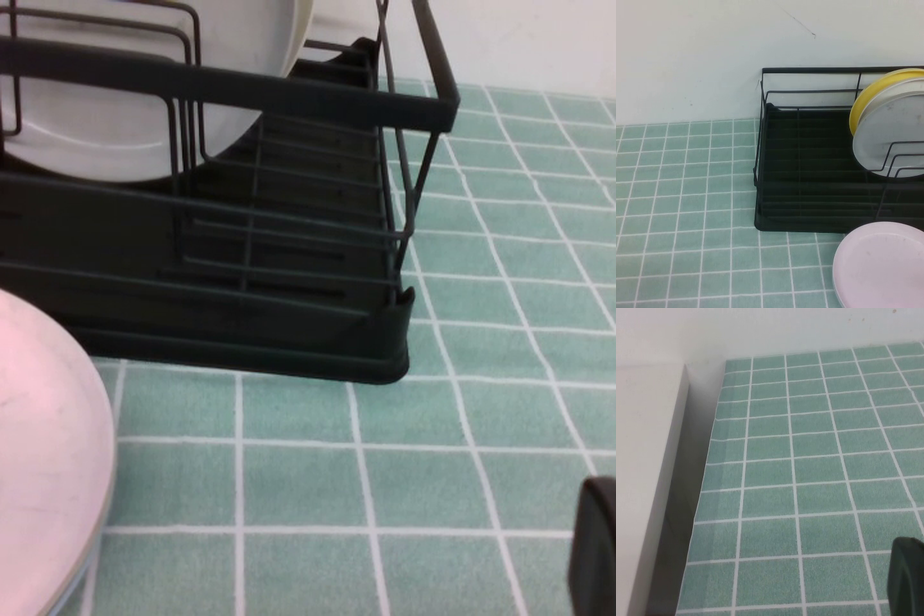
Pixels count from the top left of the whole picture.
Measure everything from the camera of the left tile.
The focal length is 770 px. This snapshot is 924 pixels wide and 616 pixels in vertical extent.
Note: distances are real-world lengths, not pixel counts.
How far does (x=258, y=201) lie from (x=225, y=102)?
0.15m

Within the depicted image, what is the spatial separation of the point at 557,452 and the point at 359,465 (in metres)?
0.09

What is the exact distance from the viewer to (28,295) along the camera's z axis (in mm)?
335

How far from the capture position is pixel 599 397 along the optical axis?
1.230 feet

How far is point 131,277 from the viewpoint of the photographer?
33.3 centimetres

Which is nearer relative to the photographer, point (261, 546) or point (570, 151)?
point (261, 546)

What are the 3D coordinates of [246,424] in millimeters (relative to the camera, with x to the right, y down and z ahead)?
(-26, 49, 323)

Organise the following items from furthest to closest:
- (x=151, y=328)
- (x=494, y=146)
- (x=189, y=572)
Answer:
(x=494, y=146)
(x=151, y=328)
(x=189, y=572)

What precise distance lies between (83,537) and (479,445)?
0.558 feet

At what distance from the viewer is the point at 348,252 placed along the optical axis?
1.276 ft

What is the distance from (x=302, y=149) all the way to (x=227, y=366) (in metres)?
0.17

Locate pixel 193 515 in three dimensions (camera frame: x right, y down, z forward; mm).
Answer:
(-42, 76, 286)

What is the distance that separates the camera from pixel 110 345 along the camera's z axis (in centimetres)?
33.6

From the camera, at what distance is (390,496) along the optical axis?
0.31m

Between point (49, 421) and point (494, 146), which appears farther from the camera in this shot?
point (494, 146)

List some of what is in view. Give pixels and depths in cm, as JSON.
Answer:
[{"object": "rack", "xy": [299, 321], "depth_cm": 34.6}]

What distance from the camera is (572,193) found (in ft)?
1.72

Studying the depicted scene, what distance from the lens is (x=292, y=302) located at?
0.34 metres
